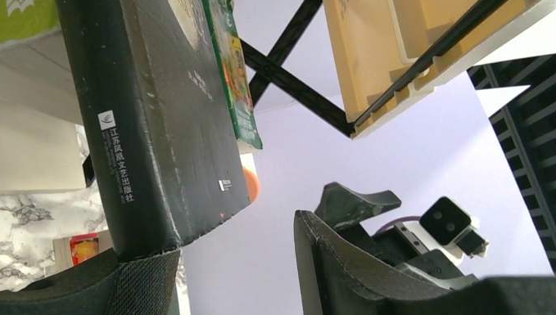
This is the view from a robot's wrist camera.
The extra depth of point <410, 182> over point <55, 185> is 0.596 m.
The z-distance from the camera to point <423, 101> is 1.096 m.
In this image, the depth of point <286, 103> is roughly 1.133 m.
